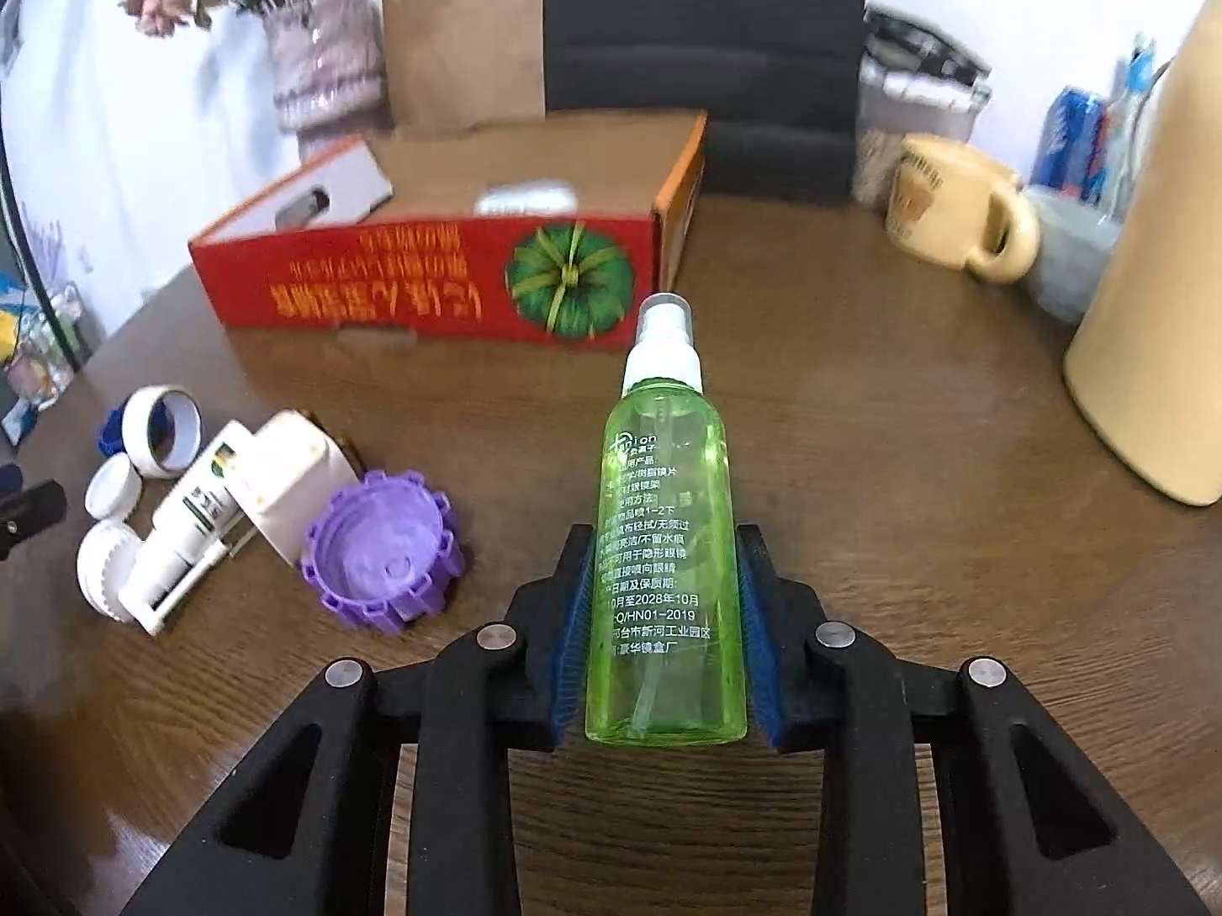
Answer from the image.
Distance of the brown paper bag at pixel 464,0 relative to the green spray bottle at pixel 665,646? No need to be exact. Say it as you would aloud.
fifty-two centimetres
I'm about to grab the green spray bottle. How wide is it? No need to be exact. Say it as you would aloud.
three centimetres
